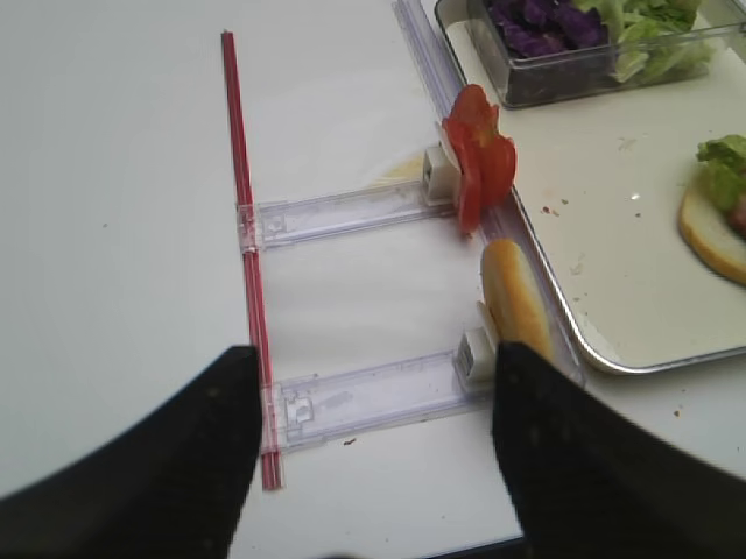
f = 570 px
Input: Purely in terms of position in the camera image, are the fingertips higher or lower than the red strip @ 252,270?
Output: Lower
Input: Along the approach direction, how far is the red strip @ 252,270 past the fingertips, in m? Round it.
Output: 0.25 m
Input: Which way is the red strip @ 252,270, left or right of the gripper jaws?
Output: Left
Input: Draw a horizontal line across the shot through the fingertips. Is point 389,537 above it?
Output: No
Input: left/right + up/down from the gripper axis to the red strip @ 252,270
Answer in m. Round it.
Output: Left 0.08 m, down 0.08 m
